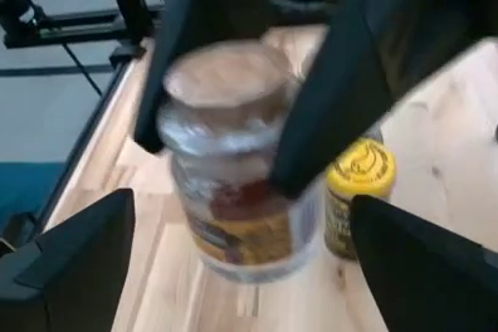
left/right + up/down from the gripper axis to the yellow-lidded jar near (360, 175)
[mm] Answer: 95 millimetres right, 66 millimetres down.
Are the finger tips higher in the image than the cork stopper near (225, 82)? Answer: Nope.
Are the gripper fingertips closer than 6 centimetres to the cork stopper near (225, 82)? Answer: Yep.
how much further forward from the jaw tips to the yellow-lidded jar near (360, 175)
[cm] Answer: 16 centimetres.
